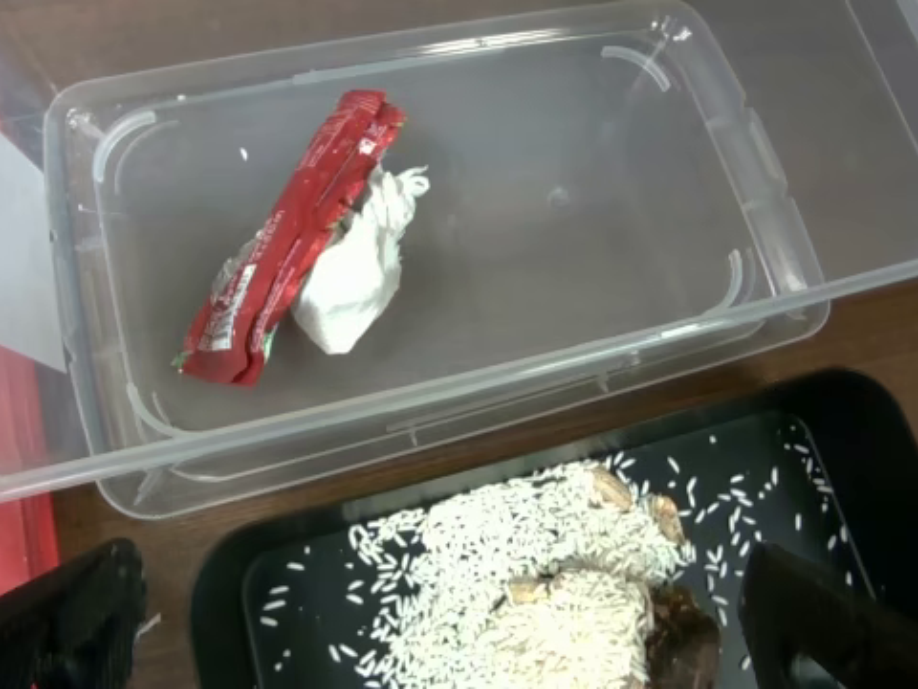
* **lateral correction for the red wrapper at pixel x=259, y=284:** Left
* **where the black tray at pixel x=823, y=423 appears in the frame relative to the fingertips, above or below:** Above
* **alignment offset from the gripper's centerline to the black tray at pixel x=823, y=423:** Right by 16.1 centimetres, then down by 7.0 centimetres
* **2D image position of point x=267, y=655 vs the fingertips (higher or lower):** Lower
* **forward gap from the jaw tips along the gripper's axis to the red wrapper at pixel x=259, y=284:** 13.0 centimetres
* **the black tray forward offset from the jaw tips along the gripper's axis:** 15.4 centimetres
